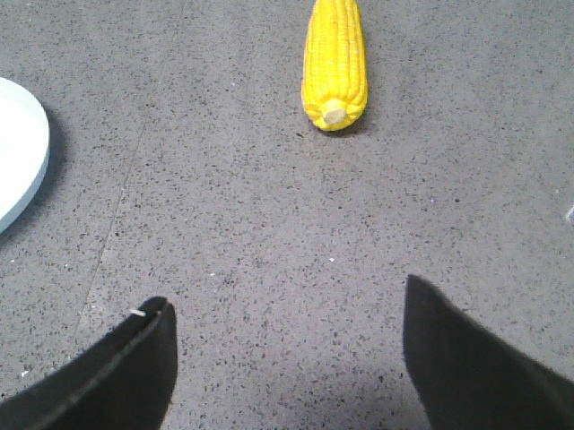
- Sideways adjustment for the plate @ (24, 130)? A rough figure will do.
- For the plate @ (24, 130): 0.20 metres left.
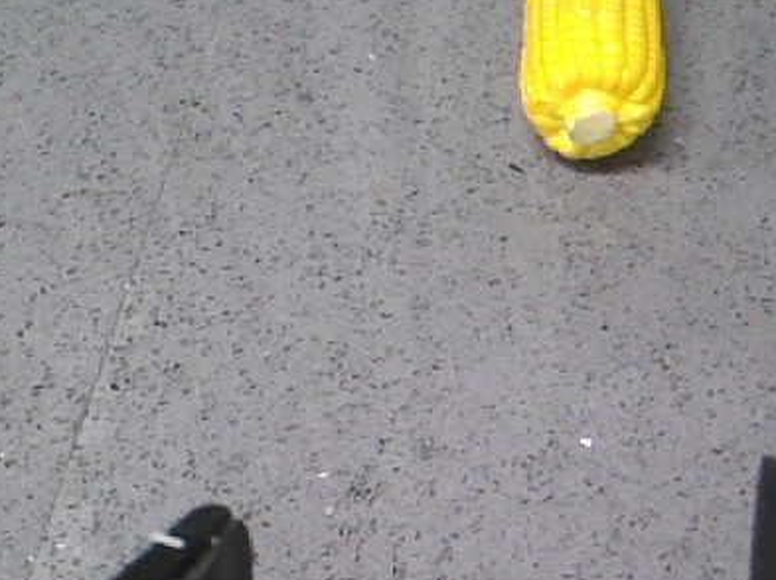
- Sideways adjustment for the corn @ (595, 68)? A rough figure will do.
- For the corn @ (595, 68): 0.03 metres right.
